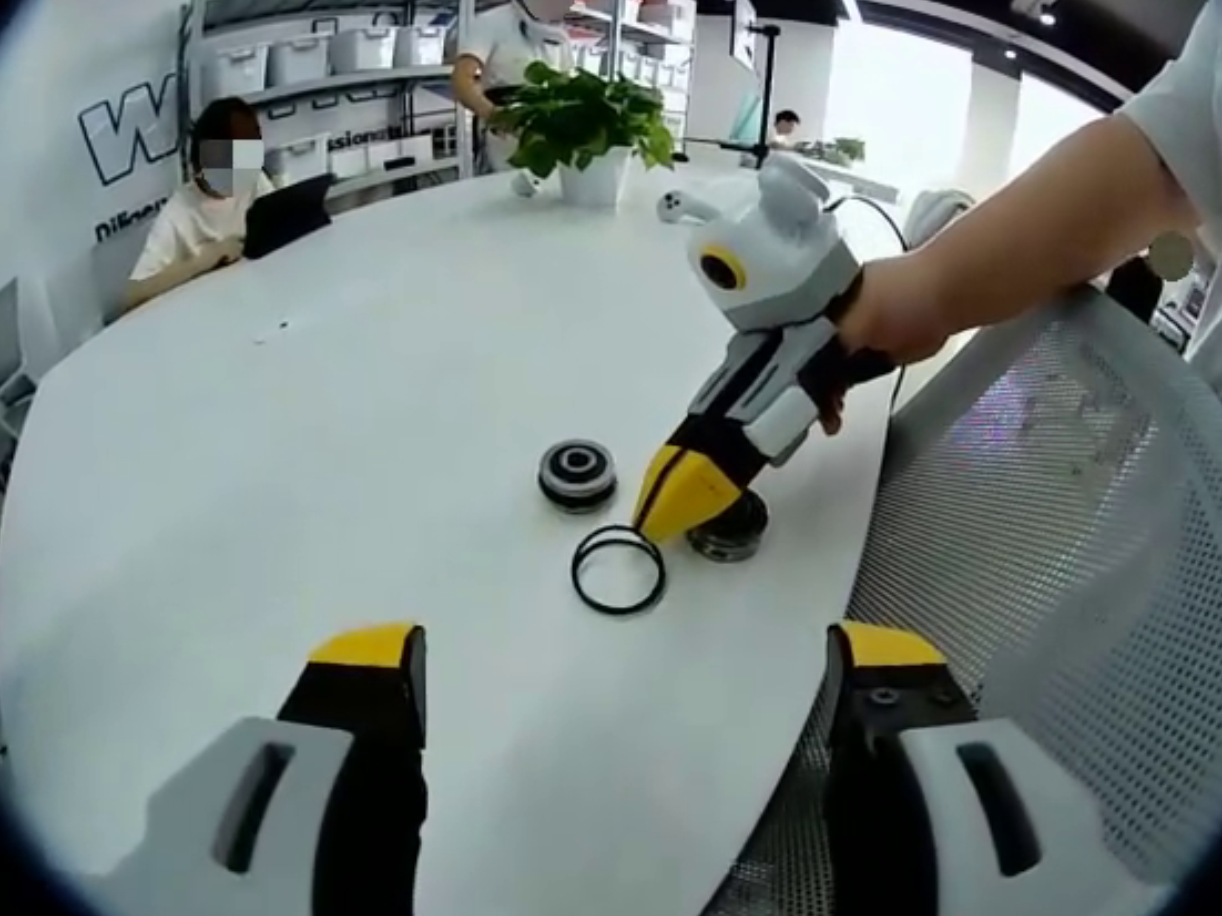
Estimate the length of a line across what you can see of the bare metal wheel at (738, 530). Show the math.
Actual size ≈ 4.0 cm
Opposite edges: (703, 556), (766, 511)
Size in pixels = √((766 − 703)² + (556 − 511)²) = 77 px
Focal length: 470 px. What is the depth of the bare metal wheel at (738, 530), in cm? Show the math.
Depth = focal length × actual size ÷ size in pixels = 470 × 4.0 ÷ 77 = 24.4 cm
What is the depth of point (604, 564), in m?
0.23
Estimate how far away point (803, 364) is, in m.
0.20
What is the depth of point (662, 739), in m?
0.16
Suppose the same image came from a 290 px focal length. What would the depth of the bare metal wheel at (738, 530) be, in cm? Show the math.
Depth = focal length × actual size ÷ size in pixels = 290 × 4.0 ÷ 77 = 15.1 cm
